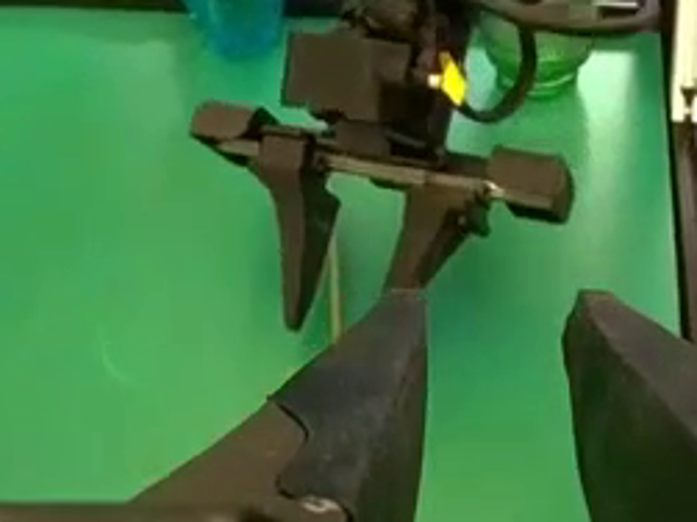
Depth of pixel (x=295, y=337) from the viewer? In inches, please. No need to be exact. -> Roughly 17 inches from the viewpoint.
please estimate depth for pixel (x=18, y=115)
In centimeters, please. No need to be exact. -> Depth: 62 centimeters.
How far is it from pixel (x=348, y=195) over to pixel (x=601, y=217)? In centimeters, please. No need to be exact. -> Straight line: 14 centimeters.
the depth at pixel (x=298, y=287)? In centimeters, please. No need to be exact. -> The depth is 42 centimeters.
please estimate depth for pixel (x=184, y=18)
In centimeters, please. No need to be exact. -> Around 70 centimeters.
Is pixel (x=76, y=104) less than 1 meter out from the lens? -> yes
